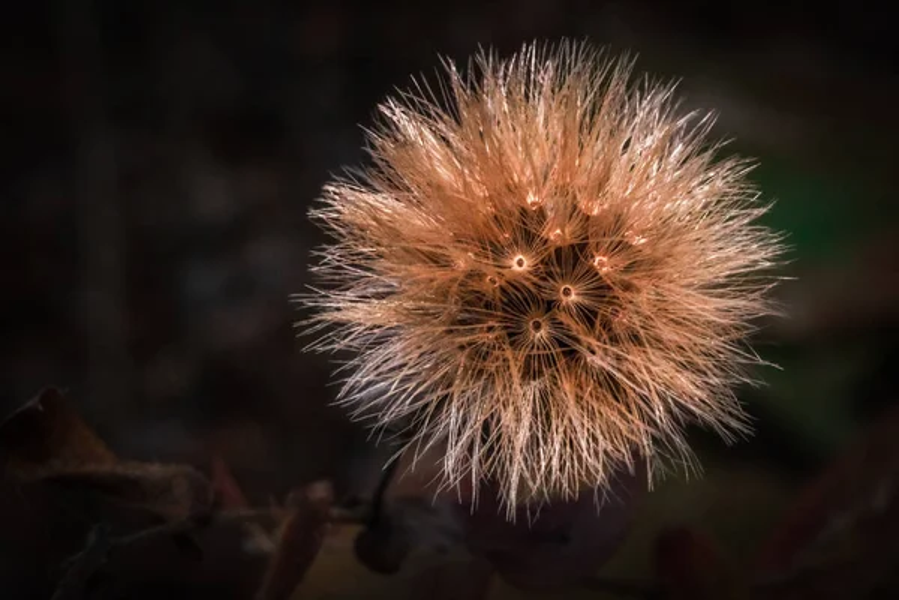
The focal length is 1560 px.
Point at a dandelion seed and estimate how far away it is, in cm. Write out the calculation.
Location: (567, 314)
Opposite edges: (319, 269), (769, 282)
Apparent span = √((769 - 319)² + (282 - 269)²) = 450 px
True span ≈ 2.5 cm
Distance = focal length × true span / apparent span = 1560 × 2.5 / 450 = 8.7 cm
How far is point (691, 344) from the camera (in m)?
0.087
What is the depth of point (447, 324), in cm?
8.6
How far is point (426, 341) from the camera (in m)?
0.086
